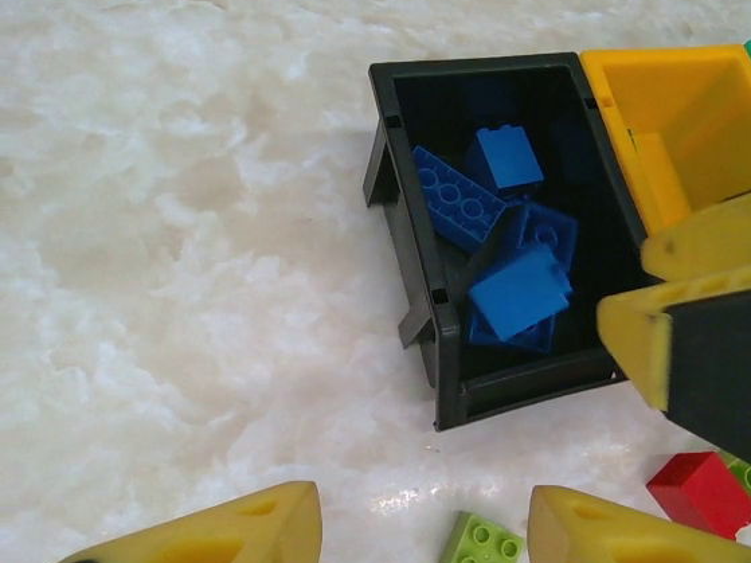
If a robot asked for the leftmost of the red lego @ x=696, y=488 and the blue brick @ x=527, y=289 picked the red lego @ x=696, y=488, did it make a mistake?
yes
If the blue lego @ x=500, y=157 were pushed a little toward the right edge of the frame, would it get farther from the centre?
yes
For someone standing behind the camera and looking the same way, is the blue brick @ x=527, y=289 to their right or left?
right
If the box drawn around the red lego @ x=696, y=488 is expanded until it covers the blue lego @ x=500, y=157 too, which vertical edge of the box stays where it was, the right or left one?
right
